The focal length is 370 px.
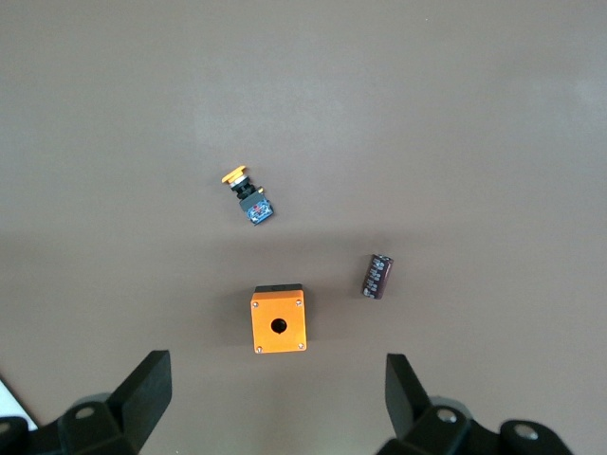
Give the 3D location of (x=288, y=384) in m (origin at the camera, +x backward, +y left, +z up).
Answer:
(-0.582, 0.027, -0.247)

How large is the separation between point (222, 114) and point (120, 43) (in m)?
0.164

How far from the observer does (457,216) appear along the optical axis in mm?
547

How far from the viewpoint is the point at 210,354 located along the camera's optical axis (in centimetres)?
57.0

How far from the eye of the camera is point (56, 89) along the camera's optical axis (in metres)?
0.501

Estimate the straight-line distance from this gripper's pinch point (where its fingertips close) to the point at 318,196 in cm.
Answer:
38.9

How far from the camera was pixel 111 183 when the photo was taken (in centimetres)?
52.4

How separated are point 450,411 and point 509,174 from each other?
0.524 m

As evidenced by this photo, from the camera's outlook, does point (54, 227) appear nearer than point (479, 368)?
Yes

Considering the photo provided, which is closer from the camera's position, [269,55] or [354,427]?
[269,55]

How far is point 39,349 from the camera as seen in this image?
560 millimetres

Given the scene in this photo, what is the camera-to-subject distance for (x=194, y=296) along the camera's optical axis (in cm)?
55.4

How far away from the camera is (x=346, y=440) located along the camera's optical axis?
1.975 feet

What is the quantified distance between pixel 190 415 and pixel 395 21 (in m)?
0.668

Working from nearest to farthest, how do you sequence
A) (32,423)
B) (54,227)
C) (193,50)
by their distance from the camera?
(193,50)
(54,227)
(32,423)

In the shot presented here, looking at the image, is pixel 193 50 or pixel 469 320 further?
pixel 469 320

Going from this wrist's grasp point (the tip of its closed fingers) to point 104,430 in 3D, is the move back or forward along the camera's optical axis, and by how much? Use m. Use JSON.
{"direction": "back", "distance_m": 0.062}

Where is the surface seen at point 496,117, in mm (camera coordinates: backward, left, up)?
(-526, -275, 162)

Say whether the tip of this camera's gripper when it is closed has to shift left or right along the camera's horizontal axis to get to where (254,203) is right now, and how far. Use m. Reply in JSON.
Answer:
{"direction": "left", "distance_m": 0.060}

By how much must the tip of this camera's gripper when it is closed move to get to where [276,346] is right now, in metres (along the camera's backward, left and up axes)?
(-0.341, 0.030, -0.102)

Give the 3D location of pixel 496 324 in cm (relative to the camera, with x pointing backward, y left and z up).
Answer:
(-57.7, -30.2, -15.2)

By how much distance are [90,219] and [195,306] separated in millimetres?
199

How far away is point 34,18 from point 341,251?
52.5 centimetres

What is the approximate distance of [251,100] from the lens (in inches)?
20.17

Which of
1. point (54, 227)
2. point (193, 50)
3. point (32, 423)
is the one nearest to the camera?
point (193, 50)

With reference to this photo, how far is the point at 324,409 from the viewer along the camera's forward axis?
1.940 ft

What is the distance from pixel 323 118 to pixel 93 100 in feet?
1.056
